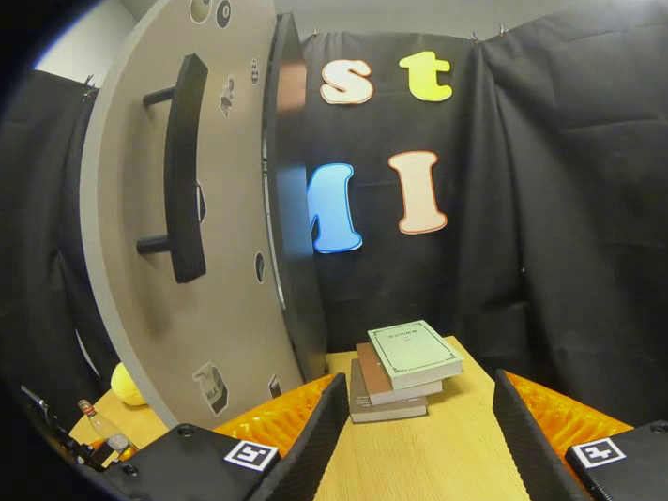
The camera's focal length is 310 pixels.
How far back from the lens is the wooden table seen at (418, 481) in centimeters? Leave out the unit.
36.1
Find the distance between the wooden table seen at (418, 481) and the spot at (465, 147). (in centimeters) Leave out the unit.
108.0
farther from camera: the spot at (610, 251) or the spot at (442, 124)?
spot at (442, 124)
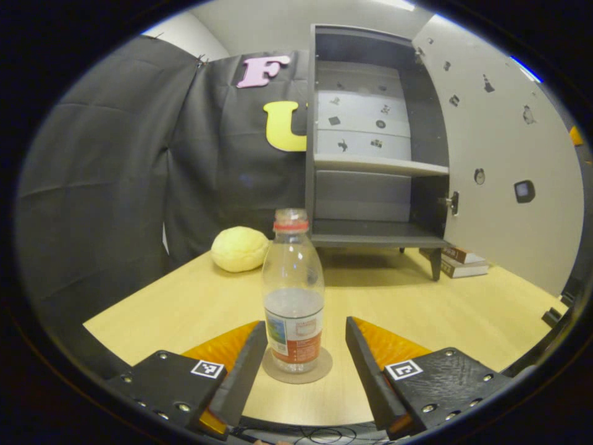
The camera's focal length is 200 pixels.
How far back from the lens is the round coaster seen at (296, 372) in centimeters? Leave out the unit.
19.2
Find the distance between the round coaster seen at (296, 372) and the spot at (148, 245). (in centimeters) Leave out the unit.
93.8
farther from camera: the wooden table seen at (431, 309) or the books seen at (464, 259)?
books
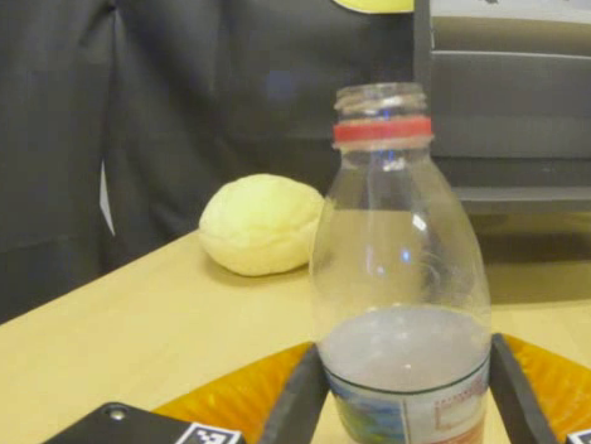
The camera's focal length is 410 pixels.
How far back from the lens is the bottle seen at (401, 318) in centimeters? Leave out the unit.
11.7
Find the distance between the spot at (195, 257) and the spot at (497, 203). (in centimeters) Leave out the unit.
45.1
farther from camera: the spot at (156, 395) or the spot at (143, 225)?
spot at (143, 225)
